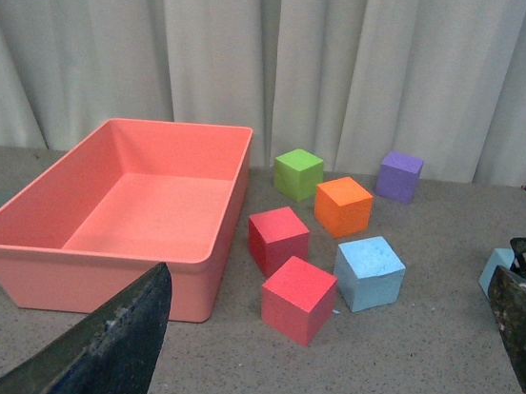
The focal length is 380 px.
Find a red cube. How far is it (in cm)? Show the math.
Location: (297, 295)
Opposite edges: (278, 329), (316, 268)
Apparent span = sqrt((316 - 278)**2 + (329 - 268)**2) = 72 px
Real span ~ 7.9 cm
Distance from the camera = focal length * real span / apparent span = 380 * 7.9 / 72 = 41.7 cm
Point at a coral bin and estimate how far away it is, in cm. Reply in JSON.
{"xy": [150, 192], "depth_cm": 63.4}
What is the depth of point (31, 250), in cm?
36.2
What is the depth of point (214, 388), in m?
0.363
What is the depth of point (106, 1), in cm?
59.0
